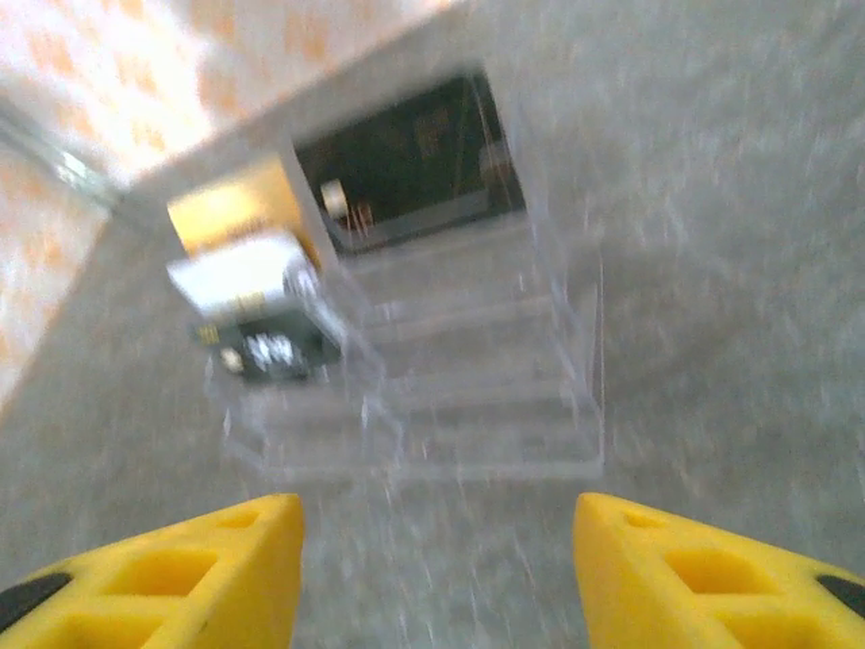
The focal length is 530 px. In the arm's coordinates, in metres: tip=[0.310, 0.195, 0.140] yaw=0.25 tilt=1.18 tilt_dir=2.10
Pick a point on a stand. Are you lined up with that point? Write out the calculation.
Stand: pixel (446, 392)
Spot straight below the gripper: (637, 607)
Error right in the image ≈ -0.070 m
Error up in the image ≈ 0.099 m
Image right, in the arm's axes = (cos(yaw), sin(yaw)) = (cos(0.25), sin(0.25)) = (0.969, 0.247)
Image up, in the arm's axes = (-sin(yaw), cos(yaw)) = (-0.247, 0.969)
Move = error right * image right + error up * image up = -0.070 * (0.969, 0.247) + 0.099 * (-0.247, 0.969) = (-0.092, 0.079) m
Goal = tip + move = (0.310, 0.195) + (-0.092, 0.079) = (0.218, 0.274) m
Length of the move = sqrt((-0.092)^2 + 0.079^2) = 0.121 m
Lined up (within 0.02 m)? 0.121 >= 0.02, so no
